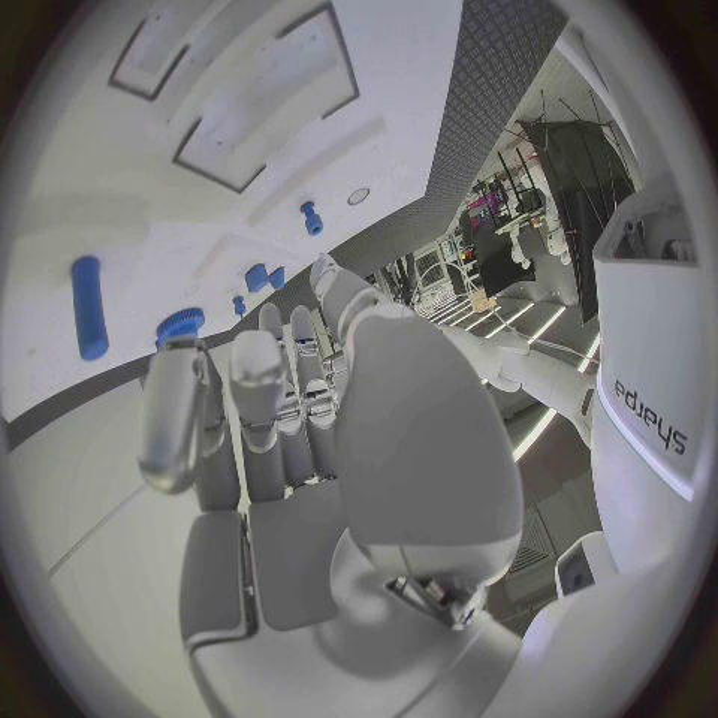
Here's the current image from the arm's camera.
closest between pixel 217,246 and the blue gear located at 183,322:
pixel 217,246
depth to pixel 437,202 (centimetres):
28.1
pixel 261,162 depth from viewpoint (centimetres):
7.0
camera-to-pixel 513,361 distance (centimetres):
38.4
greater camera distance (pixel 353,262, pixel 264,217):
pixel 353,262
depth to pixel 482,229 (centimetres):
191.3
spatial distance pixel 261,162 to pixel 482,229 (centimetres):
268.8
